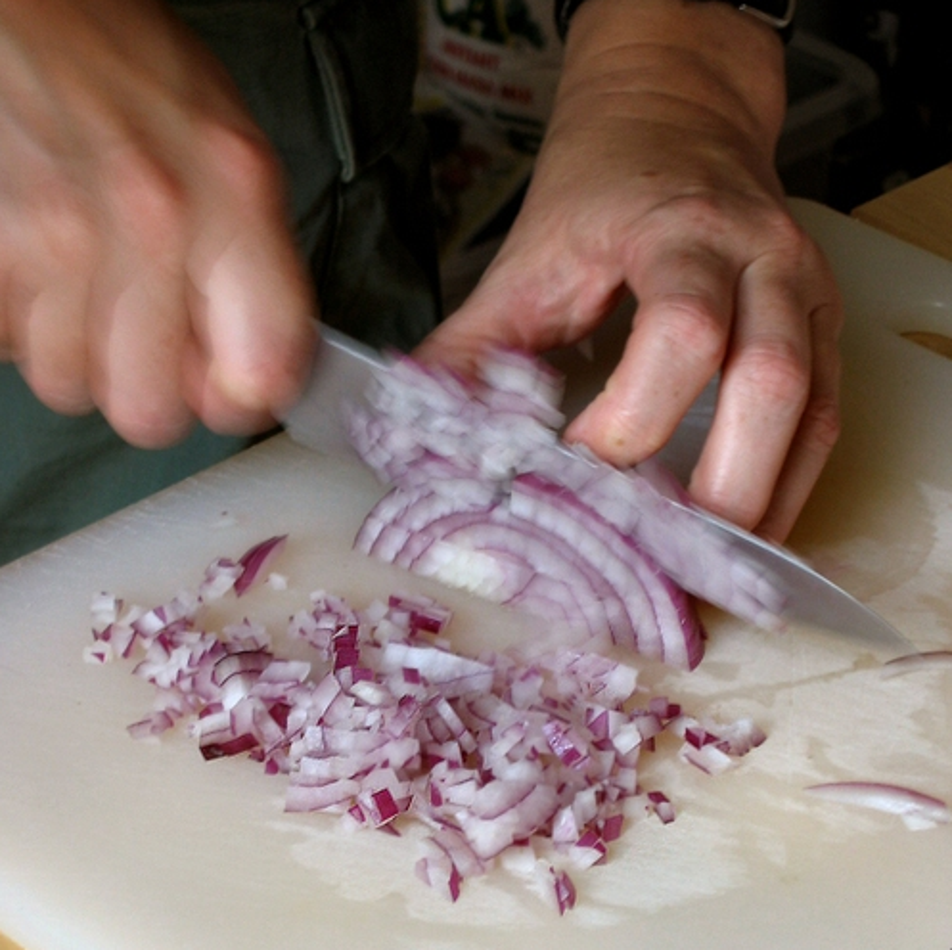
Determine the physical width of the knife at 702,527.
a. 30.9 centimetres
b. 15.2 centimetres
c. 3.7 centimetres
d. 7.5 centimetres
c. 3.7 centimetres
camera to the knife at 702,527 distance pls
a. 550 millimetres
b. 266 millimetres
a. 550 millimetres
